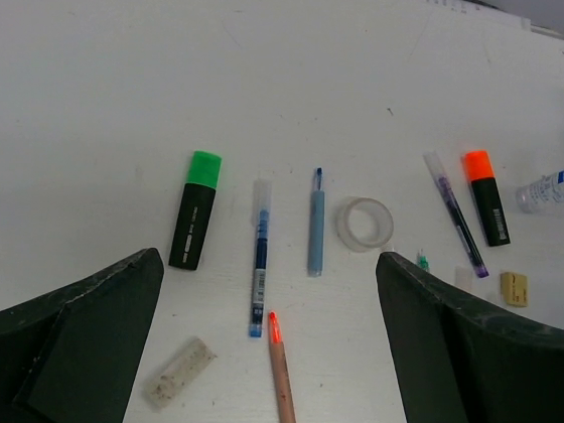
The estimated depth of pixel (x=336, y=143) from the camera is 41.0 cm.
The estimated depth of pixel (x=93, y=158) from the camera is 34.5 cm.
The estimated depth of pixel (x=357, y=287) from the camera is 37.0 cm.
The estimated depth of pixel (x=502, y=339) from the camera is 6.6 cm.
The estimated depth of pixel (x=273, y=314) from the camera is 33.9 cm.
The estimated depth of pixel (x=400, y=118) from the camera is 43.9 cm.
